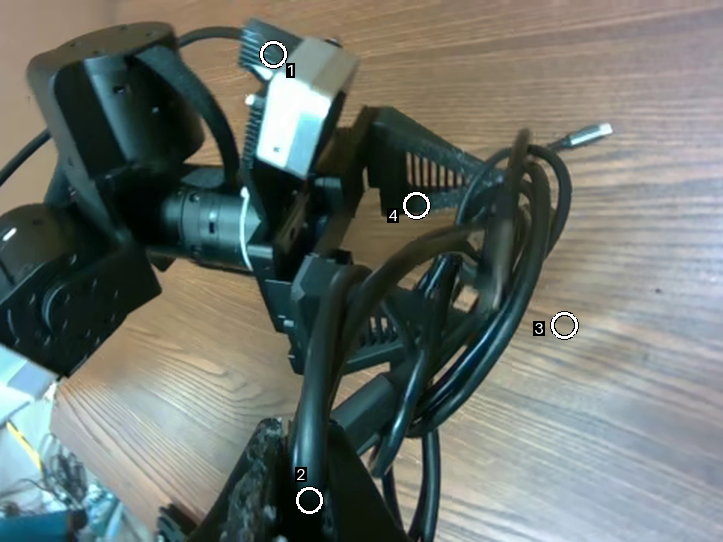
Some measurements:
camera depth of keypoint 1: 195 millimetres.
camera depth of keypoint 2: 71 millimetres.
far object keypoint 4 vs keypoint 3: Keypoint 3.
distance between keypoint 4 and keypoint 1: 129 millimetres.
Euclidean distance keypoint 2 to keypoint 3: 346 millimetres.
